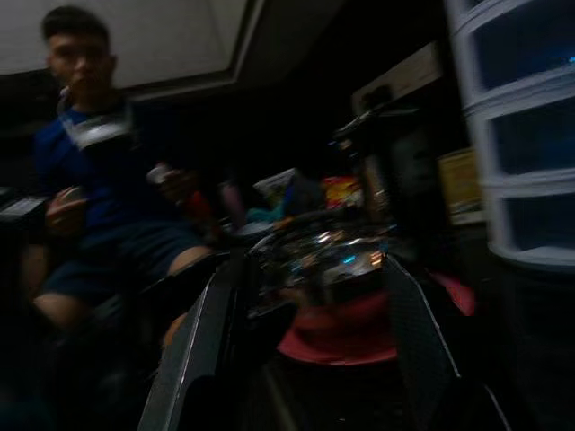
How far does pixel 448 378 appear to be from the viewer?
6.6cm

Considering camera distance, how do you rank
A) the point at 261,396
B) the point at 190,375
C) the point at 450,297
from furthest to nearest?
the point at 261,396
the point at 450,297
the point at 190,375

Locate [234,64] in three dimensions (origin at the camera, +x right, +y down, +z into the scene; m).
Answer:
(-0.173, -0.489, 1.277)

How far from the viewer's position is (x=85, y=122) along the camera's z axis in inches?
41.68

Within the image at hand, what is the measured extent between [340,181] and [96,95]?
0.771 metres

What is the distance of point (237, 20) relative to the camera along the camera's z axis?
1.098 m

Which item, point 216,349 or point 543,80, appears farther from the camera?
point 543,80

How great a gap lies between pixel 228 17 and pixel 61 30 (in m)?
0.474

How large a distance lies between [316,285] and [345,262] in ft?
0.351

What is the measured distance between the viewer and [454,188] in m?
0.695

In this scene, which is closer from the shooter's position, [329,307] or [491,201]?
[329,307]

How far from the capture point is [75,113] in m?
1.109

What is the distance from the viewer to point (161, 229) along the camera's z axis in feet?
3.532

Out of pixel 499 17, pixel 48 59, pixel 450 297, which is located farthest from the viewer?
pixel 48 59

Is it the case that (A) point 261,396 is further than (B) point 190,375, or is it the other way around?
(A) point 261,396

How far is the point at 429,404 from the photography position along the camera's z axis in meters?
0.072

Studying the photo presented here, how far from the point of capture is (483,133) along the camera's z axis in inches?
18.04

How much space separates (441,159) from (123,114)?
903 mm

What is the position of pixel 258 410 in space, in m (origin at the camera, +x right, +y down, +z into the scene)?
(-0.021, 0.168, 0.291)

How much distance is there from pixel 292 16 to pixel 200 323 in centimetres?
107.3

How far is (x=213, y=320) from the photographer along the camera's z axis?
0.075 meters

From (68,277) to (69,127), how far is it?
17.38 inches

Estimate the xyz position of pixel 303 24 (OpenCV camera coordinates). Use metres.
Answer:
(0.056, -0.530, 1.079)
